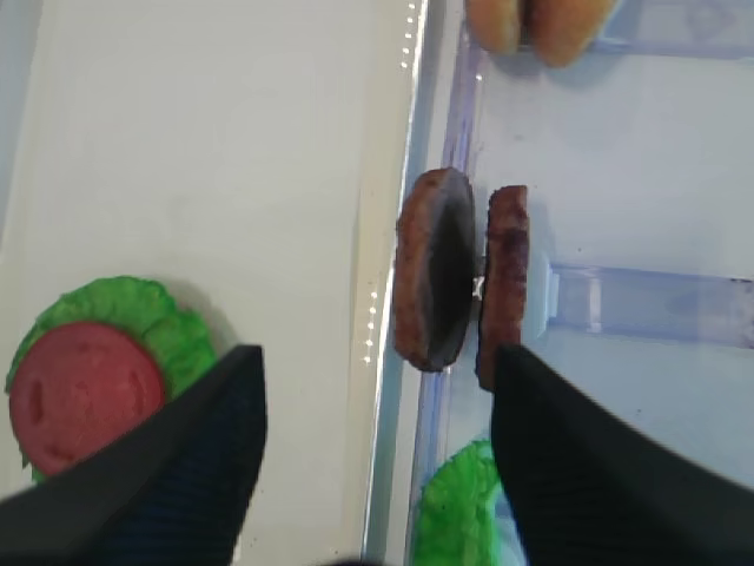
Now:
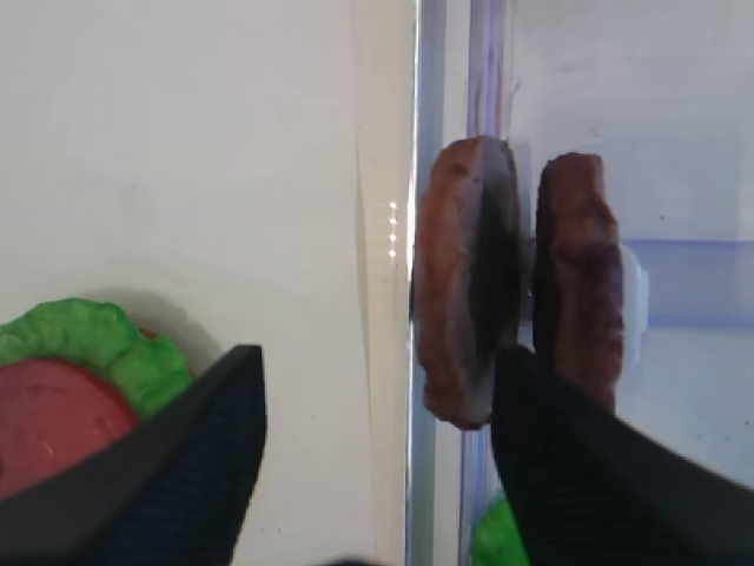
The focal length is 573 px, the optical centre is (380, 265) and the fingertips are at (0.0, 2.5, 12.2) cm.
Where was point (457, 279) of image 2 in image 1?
[424, 250]
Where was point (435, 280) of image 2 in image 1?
[408, 249]
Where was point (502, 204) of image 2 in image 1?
[461, 220]
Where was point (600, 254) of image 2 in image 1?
[515, 234]
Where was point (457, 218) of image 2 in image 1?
[427, 211]
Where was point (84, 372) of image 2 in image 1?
[124, 336]
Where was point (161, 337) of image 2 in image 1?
[192, 312]
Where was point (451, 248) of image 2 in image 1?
[421, 228]
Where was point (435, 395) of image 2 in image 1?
[401, 335]
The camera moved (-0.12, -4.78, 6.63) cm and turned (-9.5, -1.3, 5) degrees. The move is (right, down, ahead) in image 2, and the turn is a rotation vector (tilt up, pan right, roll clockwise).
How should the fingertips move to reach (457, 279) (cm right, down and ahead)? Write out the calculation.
Same point in image 1: (424, 250)
Lens distortion: small
Corrected for the turn = (424, 250) rotated by (9.5, 1.3, -5) degrees = (432, 149)
Parallax in y = 149 − 279 = -130 px
Pixels from centre = 149 − 265 = -116 px
Depth = (focal length × move down − pixels from centre × move ahead) / parallax = (573 × (-4.78) − (-116) × 6.63) / (-130) = (-2738.94 − (-769.08)) / (-130) = -1969.86 / (-130) = 15.2 cm
Right of the camera = (x − centre x) × depth / focal length = (457 − 380) × 15.2 / 573 = 2.0 cm
Down from the camera = (y − centre y) × depth / focal length = (279 − 265) × 15.2 / 573 = 0.4 cm
Offset = (right, down, depth) − fingertips = (2.0, 0.4, 15.2) − (0.0, 2.5, 12.2) = (2.0, -2.1, 3.0) cm
If I closed now, would that point be between the fingertips? no
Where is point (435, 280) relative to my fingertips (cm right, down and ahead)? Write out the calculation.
Same point in image 1: (408, 249)
Lens distortion: small
Corrected for the turn = (408, 249) rotated by (9.5, 1.3, -5) degrees = (416, 150)
Parallax in y = 150 − 280 = -130 px
Pixels from centre = 150 − 265 = -115 px
Depth = (focal length × move down − pixels from centre × move ahead) / parallax = (573 × (-4.78) − (-115) × 6.63) / (-130) = (-2738.94 − (-762.45)) / (-130) = -1976.49 / (-130) = 15.2 cm
Right of the camera = (x − centre x) × depth / focal length = (435 − 380) × 15.2 / 573 = 1.5 cm
Down from the camera = (y − centre y) × depth / focal length = (280 − 265) × 15.2 / 573 = 0.4 cm
Offset = (right, down, depth) − fingertips = (1.5, 0.4, 15.2) − (0.0, 2.5, 12.2) = (1.5, -2.1, 3.0) cm
If I closed now, would that point be between the fingertips? no
